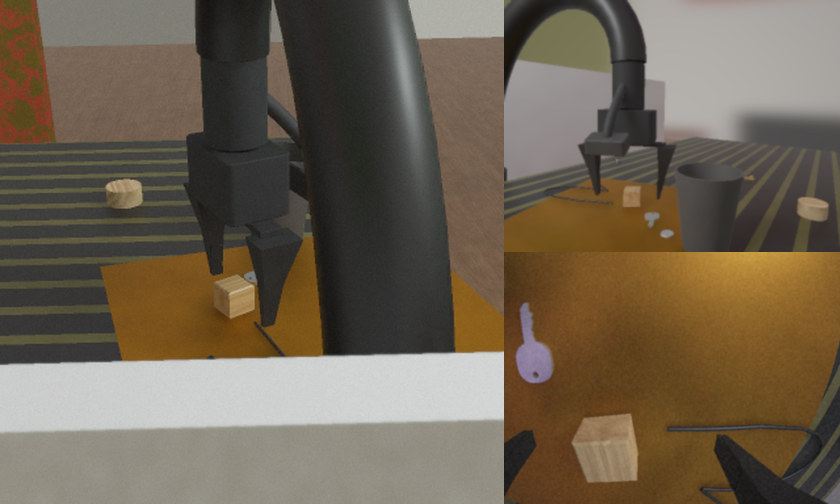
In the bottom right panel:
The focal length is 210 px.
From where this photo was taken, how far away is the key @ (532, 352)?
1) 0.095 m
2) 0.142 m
1
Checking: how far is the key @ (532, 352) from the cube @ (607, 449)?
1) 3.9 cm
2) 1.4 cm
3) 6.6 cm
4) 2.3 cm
3
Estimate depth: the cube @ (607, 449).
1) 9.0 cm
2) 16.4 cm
1
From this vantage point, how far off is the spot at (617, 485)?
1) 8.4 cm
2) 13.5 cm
2
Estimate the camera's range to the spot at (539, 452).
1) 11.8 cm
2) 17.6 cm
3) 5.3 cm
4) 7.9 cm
1
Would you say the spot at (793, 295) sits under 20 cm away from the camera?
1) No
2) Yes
2
